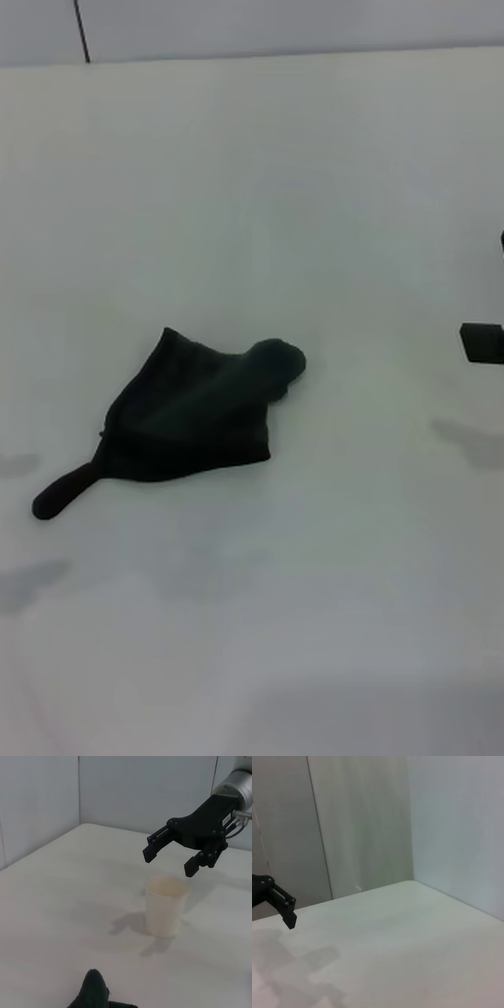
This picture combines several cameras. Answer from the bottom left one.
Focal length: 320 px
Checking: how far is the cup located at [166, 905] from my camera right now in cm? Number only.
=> 47.8
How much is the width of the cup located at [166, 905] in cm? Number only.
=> 6.2
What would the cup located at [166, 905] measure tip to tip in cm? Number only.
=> 10.3
